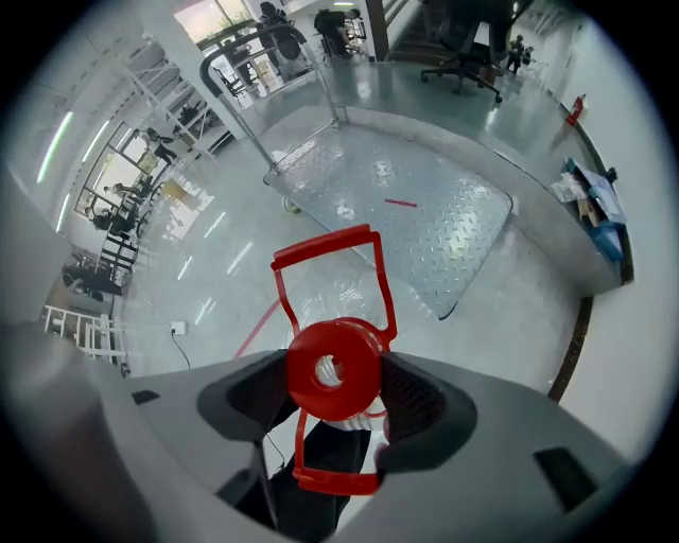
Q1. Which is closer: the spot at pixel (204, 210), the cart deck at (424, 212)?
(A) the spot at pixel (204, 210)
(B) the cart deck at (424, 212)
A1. B

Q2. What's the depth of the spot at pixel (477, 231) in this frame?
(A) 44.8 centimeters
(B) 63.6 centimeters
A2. A

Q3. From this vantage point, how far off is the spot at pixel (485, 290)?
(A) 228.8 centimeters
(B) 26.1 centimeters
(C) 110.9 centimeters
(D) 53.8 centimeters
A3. D

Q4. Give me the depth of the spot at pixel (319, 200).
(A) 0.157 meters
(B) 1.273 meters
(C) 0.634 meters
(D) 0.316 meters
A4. C

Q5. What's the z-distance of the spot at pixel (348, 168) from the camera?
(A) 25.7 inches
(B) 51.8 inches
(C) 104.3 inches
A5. A

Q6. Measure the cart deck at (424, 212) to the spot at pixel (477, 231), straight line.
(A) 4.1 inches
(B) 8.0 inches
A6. B

